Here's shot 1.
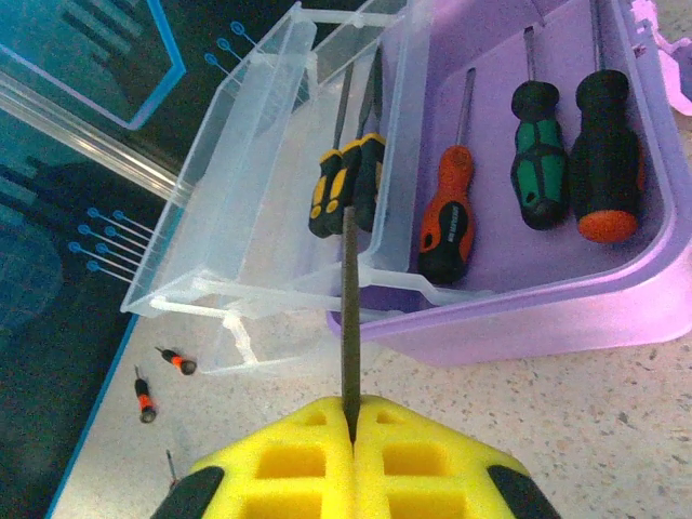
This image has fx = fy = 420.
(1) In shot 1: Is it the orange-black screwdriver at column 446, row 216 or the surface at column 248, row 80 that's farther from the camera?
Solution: surface at column 248, row 80
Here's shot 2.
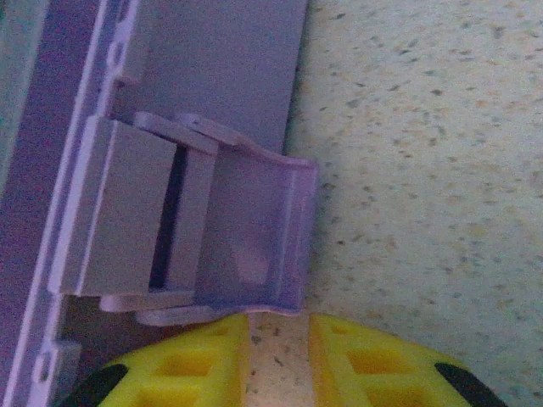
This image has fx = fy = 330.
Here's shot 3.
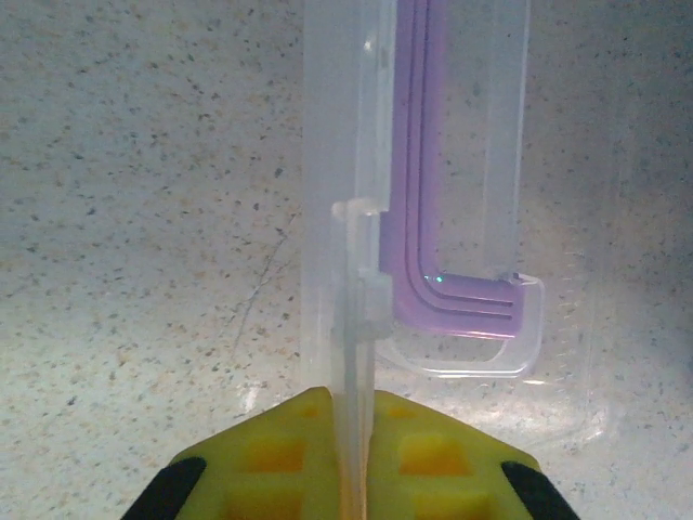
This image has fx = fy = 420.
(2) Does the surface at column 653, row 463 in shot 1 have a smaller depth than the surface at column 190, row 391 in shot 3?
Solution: yes
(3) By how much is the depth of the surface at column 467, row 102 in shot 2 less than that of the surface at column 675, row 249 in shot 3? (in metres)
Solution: 0.091
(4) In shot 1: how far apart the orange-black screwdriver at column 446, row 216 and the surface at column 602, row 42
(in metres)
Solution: 0.144
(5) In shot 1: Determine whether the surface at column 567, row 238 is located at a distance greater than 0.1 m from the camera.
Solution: yes
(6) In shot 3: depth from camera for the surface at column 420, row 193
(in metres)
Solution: 0.177
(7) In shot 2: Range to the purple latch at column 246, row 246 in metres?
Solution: 0.098
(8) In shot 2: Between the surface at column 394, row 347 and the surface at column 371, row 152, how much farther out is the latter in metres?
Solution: 0.044
